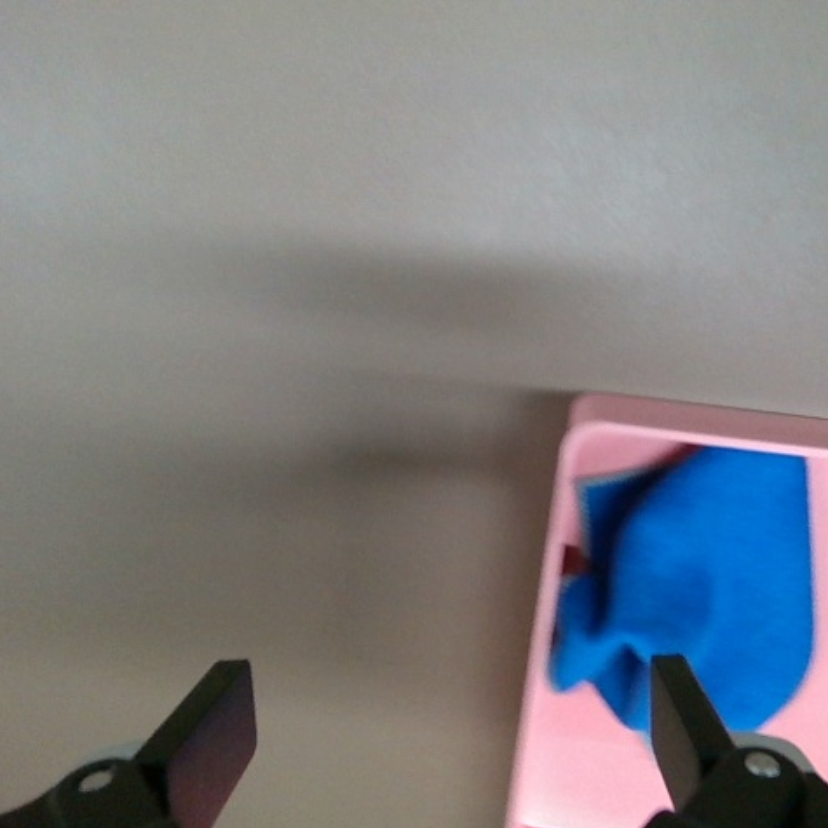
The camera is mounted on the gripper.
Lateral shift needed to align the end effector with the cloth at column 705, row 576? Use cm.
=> 12 to the right
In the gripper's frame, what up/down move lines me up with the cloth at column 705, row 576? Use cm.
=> 5 down
